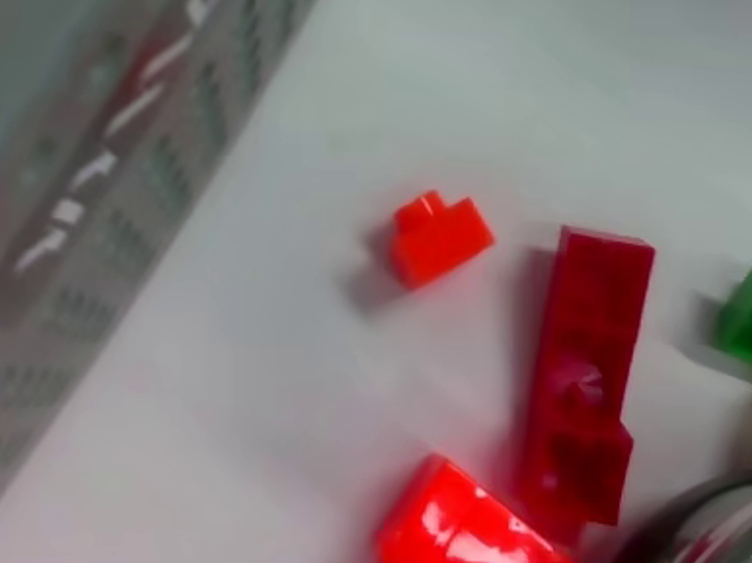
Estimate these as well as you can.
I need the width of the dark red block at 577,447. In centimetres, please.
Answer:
1.6 centimetres
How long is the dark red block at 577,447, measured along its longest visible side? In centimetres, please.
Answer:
5.3 centimetres
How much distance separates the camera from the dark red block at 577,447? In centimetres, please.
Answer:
20.4 centimetres
